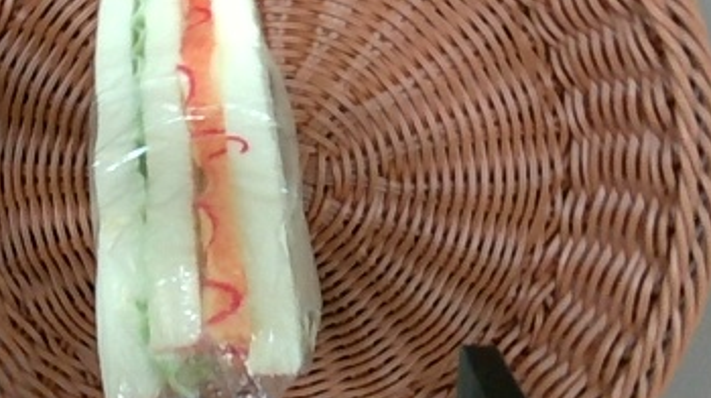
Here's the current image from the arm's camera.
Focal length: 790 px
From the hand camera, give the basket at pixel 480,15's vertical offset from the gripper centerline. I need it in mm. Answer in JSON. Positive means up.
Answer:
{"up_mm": 64}
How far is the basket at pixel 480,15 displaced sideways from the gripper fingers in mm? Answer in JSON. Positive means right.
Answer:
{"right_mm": 82}
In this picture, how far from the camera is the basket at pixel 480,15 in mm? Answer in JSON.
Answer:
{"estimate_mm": 286}
